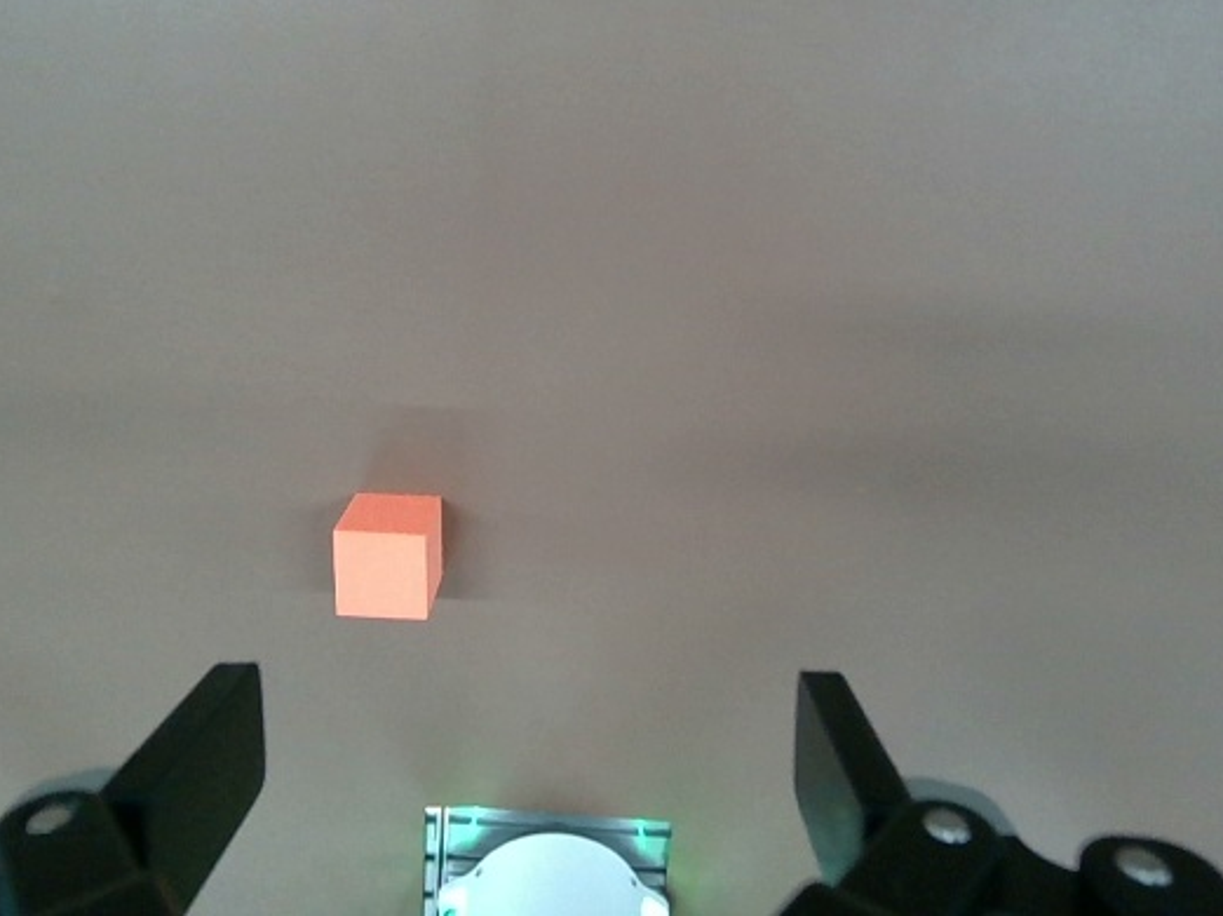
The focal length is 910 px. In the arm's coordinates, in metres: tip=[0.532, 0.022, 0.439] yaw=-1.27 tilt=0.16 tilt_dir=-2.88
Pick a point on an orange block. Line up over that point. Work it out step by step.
Orange block: pixel (386, 541)
Where the gripper would land: (577, 263)
Error right in the picture ≈ -0.125 m
Error up in the picture ≈ -0.171 m
Picture right, in the arm's axes = (cos(yaw), sin(yaw)) = (cos(-1.27), sin(-1.27)) = (0.296, -0.955)
Picture up, in the arm's axes = (-sin(yaw), cos(yaw)) = (0.955, 0.296)
Move = error right * picture right + error up * picture up = -0.125 * (0.296, -0.955) + (-0.171) * (0.955, 0.296) = (-0.200, 0.069) m
New position = tip + move = (0.532, 0.022) + (-0.200, 0.069) = (0.332, 0.091) m
Length of the move = sqrt((-0.200)^2 + 0.069^2) = 0.212 m
Lined up before moving (within 0.02 m)? 0.212 >= 0.02, so no
